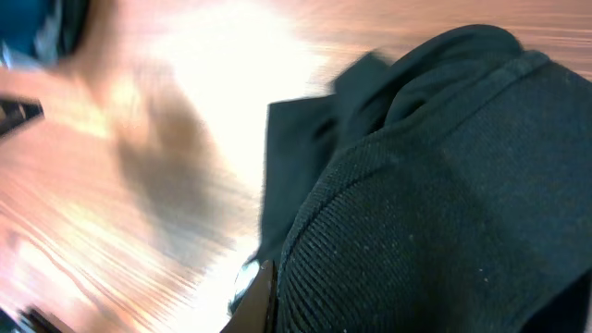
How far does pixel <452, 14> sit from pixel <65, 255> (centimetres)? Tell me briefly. The segment joining pixel <65, 255> and pixel <452, 14> has a length of 63.5 centimetres.
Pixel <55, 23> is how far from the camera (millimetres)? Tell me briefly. Seen from the camera, pixel <55, 23> lies at a depth of 412 millimetres.
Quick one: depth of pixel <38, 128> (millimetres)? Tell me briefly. Pixel <38, 128> lies at roughly 520 millimetres from the camera.
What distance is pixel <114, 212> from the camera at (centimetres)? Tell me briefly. In camera coordinates, pixel <114, 212> has a depth of 43.4 centimetres.
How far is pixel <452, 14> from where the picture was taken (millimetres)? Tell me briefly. The distance between the lens and pixel <452, 14> is 234 millimetres.
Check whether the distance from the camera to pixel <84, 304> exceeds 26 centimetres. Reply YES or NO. YES
